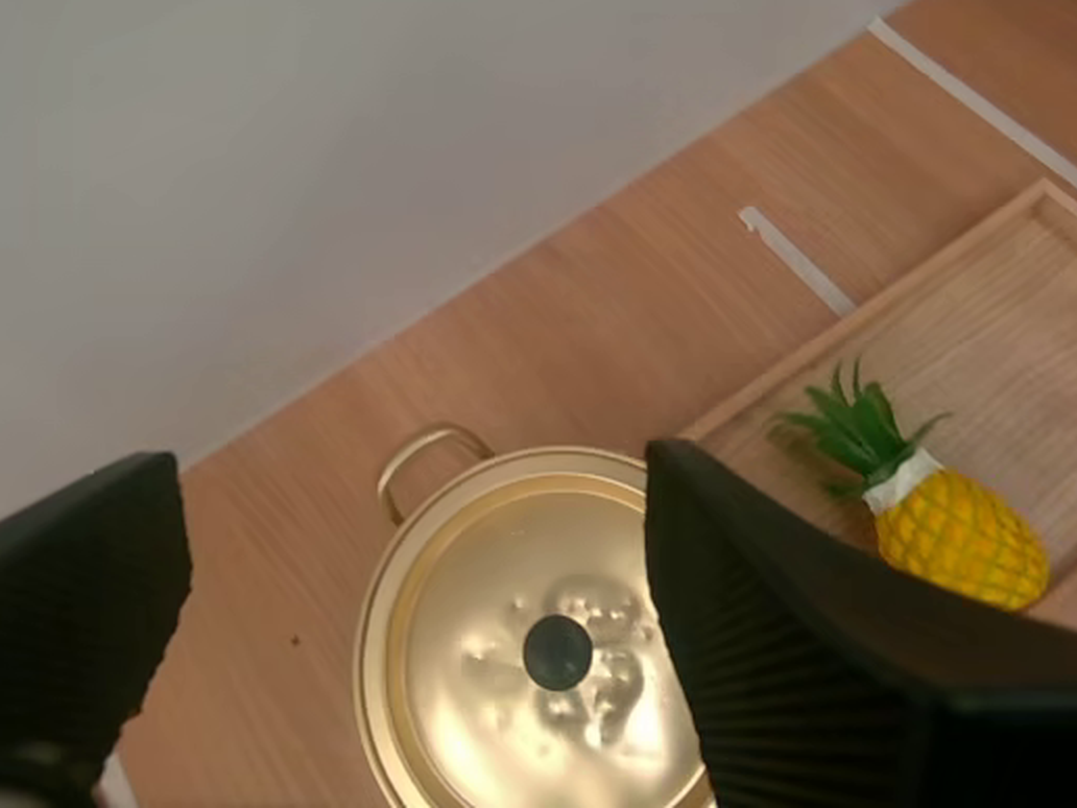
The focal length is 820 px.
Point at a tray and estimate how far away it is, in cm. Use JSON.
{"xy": [1059, 330], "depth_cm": 42.6}
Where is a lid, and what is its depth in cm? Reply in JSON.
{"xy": [547, 652], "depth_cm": 29.8}
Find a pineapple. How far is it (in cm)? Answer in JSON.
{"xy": [934, 523], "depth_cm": 34.1}
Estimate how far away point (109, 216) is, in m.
0.29
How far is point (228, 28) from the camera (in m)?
0.26
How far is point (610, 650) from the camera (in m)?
0.32
